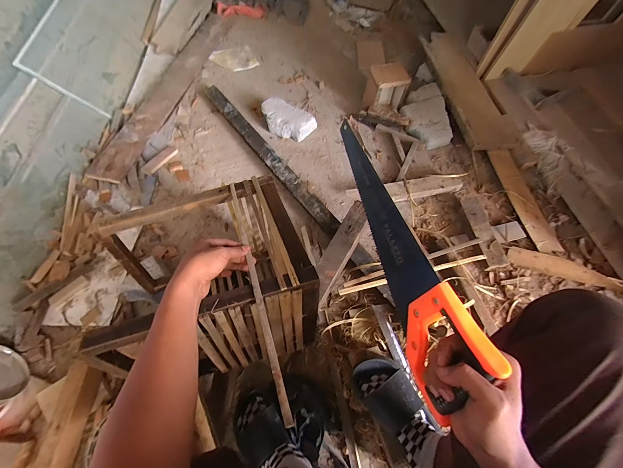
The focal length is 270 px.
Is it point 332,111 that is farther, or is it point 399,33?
point 399,33

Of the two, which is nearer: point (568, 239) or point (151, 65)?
point (568, 239)

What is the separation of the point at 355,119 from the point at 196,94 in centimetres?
68.6

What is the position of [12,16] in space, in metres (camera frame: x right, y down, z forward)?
(-0.977, -0.709, 0.885)

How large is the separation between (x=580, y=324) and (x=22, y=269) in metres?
1.216

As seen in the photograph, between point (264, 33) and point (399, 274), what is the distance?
1.483 metres

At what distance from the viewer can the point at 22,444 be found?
60.8cm

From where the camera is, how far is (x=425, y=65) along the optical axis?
1.137 meters

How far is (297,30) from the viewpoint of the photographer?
136.9cm

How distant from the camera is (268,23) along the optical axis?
1390 mm

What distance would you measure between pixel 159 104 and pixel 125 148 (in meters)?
0.250

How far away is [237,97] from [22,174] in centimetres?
77.6

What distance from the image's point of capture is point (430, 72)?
44.30 inches

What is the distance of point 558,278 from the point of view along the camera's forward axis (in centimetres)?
82.9

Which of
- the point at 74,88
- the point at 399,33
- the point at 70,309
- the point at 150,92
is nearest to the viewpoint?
the point at 70,309

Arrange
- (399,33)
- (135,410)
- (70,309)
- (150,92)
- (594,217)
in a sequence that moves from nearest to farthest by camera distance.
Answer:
(135,410) < (70,309) < (594,217) < (150,92) < (399,33)

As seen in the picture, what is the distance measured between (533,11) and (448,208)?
29.52 inches

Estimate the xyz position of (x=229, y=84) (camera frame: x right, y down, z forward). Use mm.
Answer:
(-364, -662, 1204)

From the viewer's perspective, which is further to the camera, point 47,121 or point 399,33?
point 399,33

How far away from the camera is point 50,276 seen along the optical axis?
2.541ft

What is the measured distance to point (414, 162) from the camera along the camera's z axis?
105.2 cm

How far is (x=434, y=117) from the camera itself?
3.479 ft

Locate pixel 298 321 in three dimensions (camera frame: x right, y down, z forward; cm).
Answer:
(-2.5, 16.9, 52.7)
